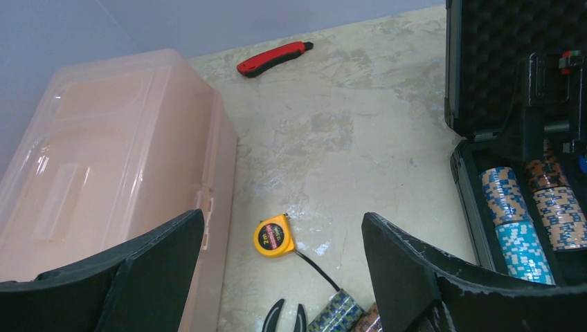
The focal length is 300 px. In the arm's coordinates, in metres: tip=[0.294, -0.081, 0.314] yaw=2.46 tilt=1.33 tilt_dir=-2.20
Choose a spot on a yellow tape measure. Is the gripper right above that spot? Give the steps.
Yellow tape measure: at (274, 243)
Going straight down, the gripper lands at: (340, 285)
Gap right in the image ≈ -0.090 m
Gap up in the image ≈ 0.057 m
Image right, in the arm's axes = (cos(yaw), sin(yaw)) = (cos(2.46), sin(2.46)) = (-0.777, 0.630)
Image up, in the arm's axes = (-sin(yaw), cos(yaw)) = (-0.630, -0.777)
Move = gap right · image right + gap up · image up = -0.090 · (-0.777, 0.630) + 0.057 · (-0.630, -0.777) = (0.034, -0.101) m
Goal = tip + move = (0.294, -0.081) + (0.034, -0.101) = (0.328, -0.182) m
Length of the move = √(0.034² + (-0.101)²) = 0.107 m
Lined up (within 0.02 m)? 0.107 ≥ 0.02, so no
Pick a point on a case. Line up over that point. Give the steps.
Case: at (125, 159)
Going straight down, the gripper lands at: (340, 285)
Gap right in the image ≈ -0.197 m
Gap up in the image ≈ 0.105 m
Image right, in the arm's axes = (cos(yaw), sin(yaw)) = (cos(2.46), sin(2.46)) = (-0.777, 0.630)
Image up, in the arm's axes = (-sin(yaw), cos(yaw)) = (-0.630, -0.777)
Move = gap right · image right + gap up · image up = -0.197 · (-0.777, 0.630) + 0.105 · (-0.630, -0.777) = (0.087, -0.206) m
Goal = tip + move = (0.294, -0.081) + (0.087, -0.206) = (0.381, -0.287) m
Length of the move = √(0.087² + (-0.206)²) = 0.224 m
Lined up before the move (within 0.02 m)? 0.224 ≥ 0.02, so no
